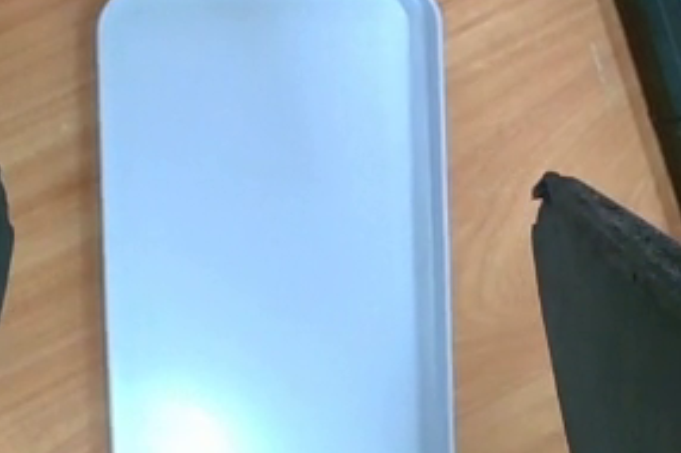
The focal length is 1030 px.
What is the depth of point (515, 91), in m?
0.321
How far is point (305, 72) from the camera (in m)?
0.308
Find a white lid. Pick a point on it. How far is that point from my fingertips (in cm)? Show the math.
Where the fingertips would meet: at (270, 195), depth ≈ 14.9 cm
White lid: at (277, 306), depth ≈ 30.6 cm
Ahead = object depth − fingertip depth = 30.6 − 14.9 = 15.7 cm
Right of the fingertips ≈ 0.1 cm
Down from the fingertips ≈ 5.1 cm
Distance = √(ahead² + right² + down²) = √(15.7² + 0.1² + 5.1²) = 16.5 cm
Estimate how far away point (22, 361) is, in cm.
29.5
